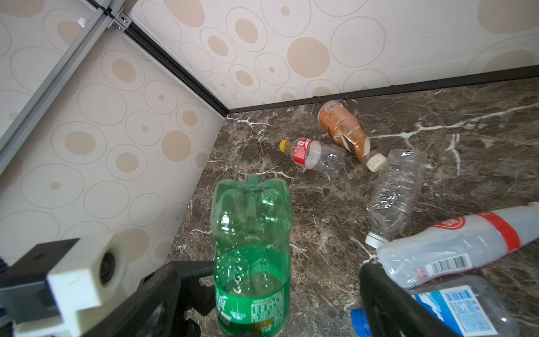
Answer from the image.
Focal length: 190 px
If a vertical crop line were drawn between the brown bottle at x=337, y=121 and the green bottle at x=251, y=205, which side, left or right, should you keep to retain the brown bottle at x=337, y=121?
right
If a tracker's offset is estimated x minus true x (rightward positive), and it put the estimate on the green bottle at x=251, y=205 when the truth was the brown bottle at x=337, y=121, is the offset positive or negative?
negative
If this photo were rotated a quarter turn clockwise, which part would the red-capped white bottle at x=468, y=241 end up in, top or bottom?
bottom
